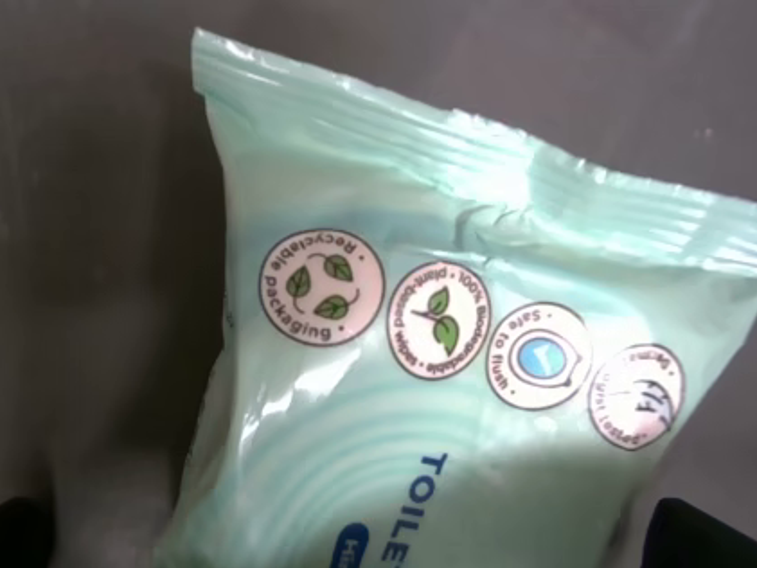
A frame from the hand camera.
Distance from the fingertips to the pale green glossy plastic packet at pixel <498, 295>: 4.8 cm.
